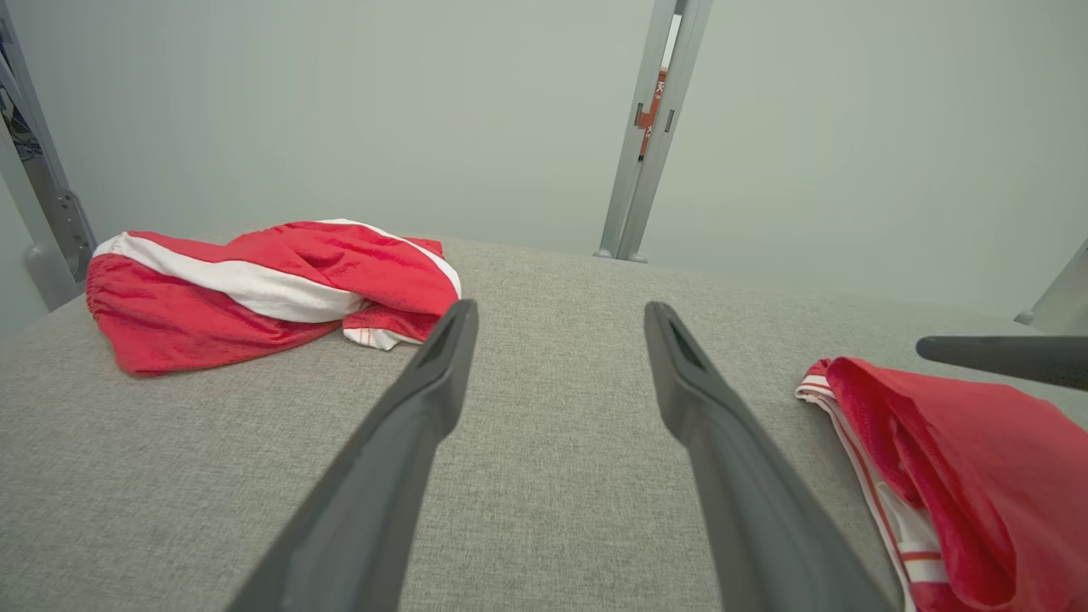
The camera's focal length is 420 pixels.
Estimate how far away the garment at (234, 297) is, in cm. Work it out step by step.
Real size ≈ 22.7 cm
Edges: (89, 306), (459, 284)
Apparent size = √((459 − 89)² + (306 − 284)²) = 371 px
Depth = focal length × real size / apparent size = 420 × 22.7 / 371 = 25.7 cm
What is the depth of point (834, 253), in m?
0.79
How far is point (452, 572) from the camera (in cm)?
17.2
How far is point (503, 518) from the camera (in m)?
0.19
